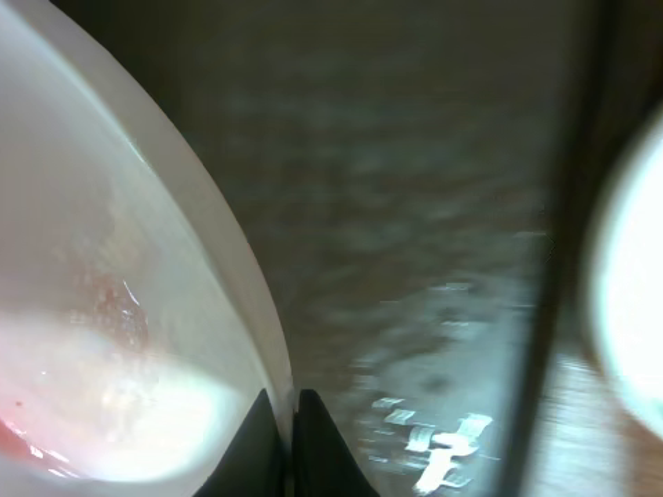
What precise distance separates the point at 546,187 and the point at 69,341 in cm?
17.8

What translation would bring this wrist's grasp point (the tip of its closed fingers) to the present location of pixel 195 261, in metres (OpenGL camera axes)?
(-0.021, 0.032, -0.004)

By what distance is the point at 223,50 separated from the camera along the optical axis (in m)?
0.17

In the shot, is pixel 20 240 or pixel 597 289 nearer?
pixel 20 240

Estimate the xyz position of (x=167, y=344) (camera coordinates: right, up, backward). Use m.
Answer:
(-0.040, -0.024, -0.107)

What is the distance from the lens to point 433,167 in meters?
0.18

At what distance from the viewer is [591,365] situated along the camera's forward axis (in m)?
0.20

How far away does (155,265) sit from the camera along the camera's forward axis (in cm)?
10.1

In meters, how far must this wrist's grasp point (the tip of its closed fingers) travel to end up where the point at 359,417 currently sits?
0.12

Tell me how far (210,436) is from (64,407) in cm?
4.6

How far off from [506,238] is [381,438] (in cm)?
10.4

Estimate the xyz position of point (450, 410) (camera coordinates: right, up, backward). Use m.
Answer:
(0.053, -0.072, -0.206)

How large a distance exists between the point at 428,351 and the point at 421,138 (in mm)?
90

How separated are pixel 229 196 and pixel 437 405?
0.13 m

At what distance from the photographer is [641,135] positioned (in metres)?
0.18

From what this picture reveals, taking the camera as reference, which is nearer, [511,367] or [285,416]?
[285,416]

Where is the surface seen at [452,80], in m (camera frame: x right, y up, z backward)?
(0.046, 0.064, -0.176)

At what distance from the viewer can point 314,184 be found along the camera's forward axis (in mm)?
183

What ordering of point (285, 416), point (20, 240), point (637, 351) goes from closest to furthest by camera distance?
point (285, 416) → point (20, 240) → point (637, 351)

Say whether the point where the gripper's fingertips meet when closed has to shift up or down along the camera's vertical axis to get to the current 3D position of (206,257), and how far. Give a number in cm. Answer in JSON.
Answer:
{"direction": "up", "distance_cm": 3.2}

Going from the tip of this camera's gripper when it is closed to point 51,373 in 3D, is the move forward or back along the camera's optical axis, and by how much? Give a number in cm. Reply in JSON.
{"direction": "forward", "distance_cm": 2.4}

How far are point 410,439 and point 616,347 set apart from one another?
0.10 metres

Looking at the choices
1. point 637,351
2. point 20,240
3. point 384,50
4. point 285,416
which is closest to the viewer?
point 285,416

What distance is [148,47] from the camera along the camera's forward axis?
0.553 ft

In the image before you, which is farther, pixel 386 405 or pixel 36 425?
pixel 386 405

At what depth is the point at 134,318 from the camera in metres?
0.11

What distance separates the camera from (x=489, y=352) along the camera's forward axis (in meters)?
0.20
